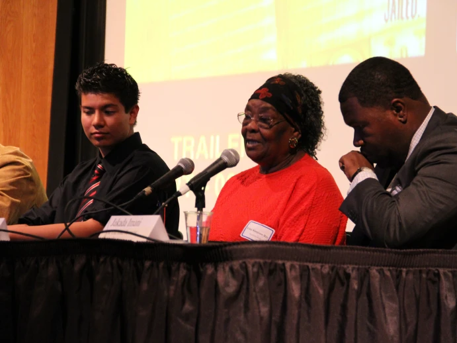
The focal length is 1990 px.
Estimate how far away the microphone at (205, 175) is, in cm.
574.2
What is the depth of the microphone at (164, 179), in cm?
576.0
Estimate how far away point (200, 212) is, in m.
5.681
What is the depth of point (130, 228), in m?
5.436
